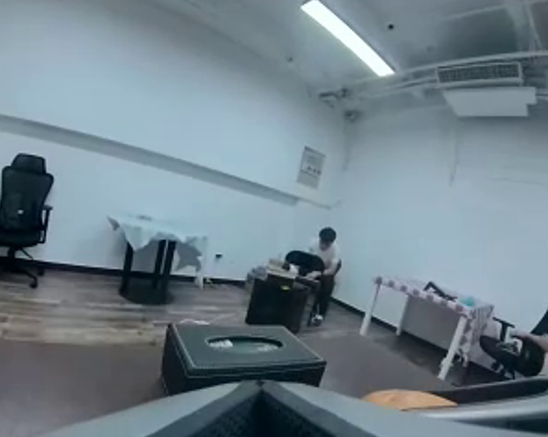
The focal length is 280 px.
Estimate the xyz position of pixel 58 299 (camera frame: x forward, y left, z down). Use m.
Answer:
(1.955, 1.855, 0.678)

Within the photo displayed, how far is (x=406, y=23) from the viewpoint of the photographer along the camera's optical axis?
8.844 ft

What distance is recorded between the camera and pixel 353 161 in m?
4.593

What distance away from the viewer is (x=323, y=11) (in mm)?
2159

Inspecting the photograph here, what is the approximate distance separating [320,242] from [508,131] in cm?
275.7

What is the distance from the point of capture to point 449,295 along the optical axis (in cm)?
243.2

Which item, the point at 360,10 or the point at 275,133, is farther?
the point at 275,133

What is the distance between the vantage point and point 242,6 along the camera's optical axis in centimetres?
291.8

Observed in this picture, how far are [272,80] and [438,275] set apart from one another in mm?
3432

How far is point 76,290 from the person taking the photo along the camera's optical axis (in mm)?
2242

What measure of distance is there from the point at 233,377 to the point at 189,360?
0.060 metres

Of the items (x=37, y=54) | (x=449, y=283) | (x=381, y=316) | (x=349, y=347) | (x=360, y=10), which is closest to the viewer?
(x=349, y=347)

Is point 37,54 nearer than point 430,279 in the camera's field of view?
Yes

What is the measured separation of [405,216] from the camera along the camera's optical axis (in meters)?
3.770

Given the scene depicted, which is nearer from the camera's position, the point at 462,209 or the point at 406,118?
the point at 462,209

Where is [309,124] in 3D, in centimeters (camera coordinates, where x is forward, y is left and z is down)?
(425.8, -54.9, -146.5)

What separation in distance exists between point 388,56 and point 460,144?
149.1cm

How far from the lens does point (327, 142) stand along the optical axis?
4.531 meters

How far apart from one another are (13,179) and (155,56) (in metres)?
2.040

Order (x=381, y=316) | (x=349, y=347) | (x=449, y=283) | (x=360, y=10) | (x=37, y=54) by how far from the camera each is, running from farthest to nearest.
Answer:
(x=381, y=316), (x=449, y=283), (x=360, y=10), (x=37, y=54), (x=349, y=347)

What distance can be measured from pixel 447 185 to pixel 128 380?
13.054 feet

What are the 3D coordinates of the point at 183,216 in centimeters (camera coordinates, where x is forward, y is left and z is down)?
(338.5, 112.8, -3.1)

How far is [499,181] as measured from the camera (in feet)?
9.497
